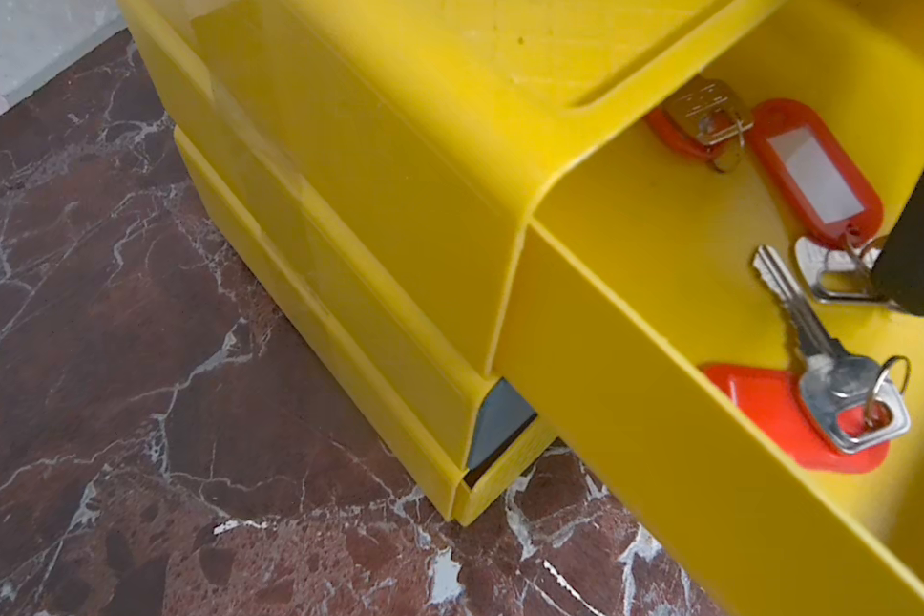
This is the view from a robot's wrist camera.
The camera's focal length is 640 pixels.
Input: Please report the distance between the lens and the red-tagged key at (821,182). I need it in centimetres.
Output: 18.1 centimetres
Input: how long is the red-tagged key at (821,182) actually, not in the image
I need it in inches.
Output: 1.9 inches
